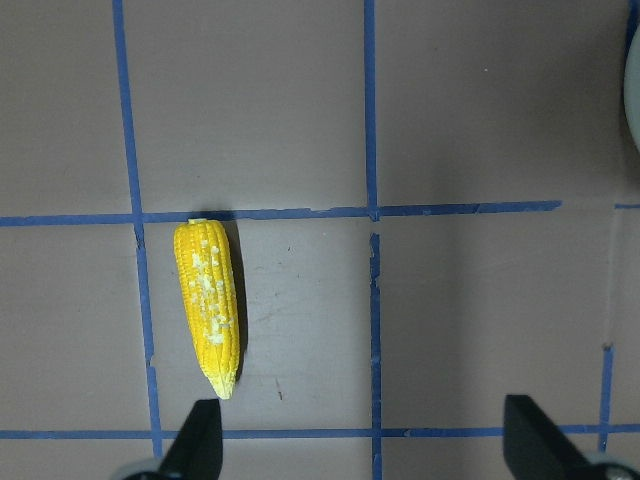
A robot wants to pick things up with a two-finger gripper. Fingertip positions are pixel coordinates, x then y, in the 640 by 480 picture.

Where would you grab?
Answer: [[183, 310], [249, 304]]

